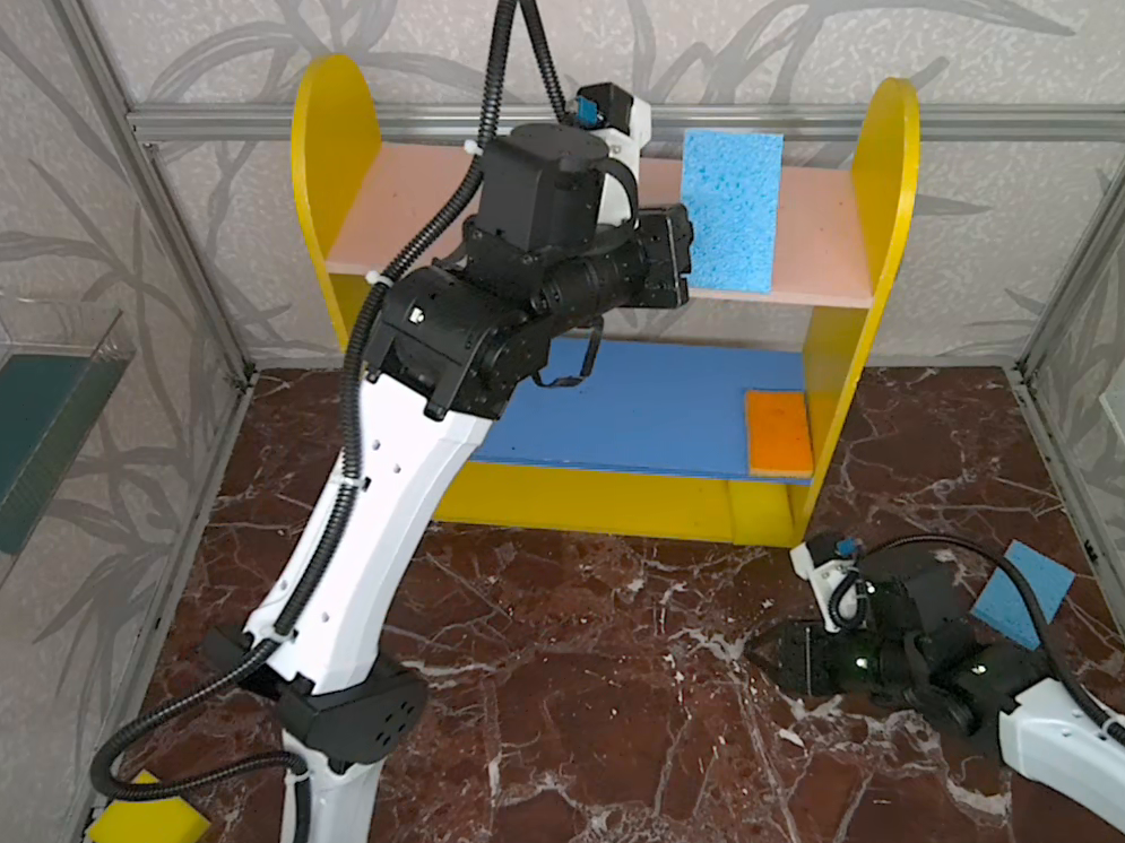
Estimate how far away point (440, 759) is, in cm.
87.2
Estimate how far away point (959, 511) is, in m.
1.076
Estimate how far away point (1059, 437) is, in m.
1.211
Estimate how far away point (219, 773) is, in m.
0.512
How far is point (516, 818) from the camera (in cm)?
83.6
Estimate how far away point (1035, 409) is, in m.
1.238
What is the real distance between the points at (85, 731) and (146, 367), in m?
0.436
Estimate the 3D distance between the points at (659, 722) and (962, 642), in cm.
35.6
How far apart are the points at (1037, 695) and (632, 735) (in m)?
0.432
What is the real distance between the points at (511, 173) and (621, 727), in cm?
64.8
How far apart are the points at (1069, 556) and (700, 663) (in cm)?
49.0
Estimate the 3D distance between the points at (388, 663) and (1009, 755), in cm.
43.8
